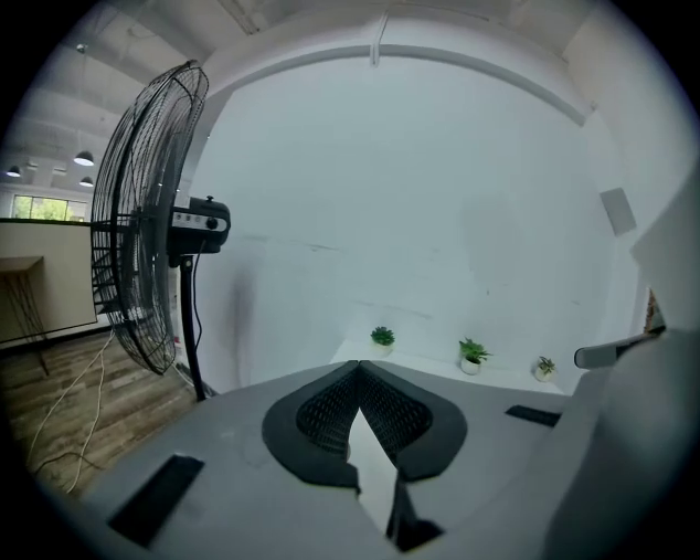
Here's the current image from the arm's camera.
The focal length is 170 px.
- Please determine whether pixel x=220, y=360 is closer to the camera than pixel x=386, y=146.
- No.
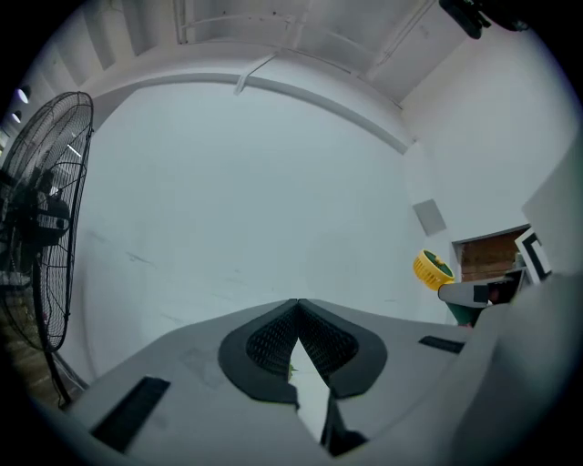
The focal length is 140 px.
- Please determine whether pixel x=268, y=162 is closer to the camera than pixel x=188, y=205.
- No.
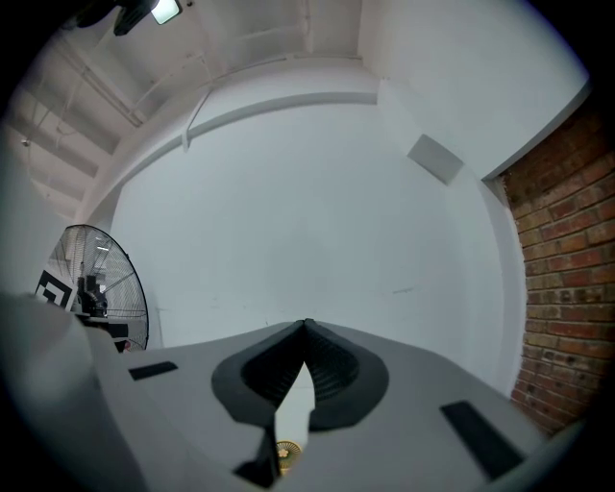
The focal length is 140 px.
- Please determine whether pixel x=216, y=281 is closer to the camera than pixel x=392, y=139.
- Yes.
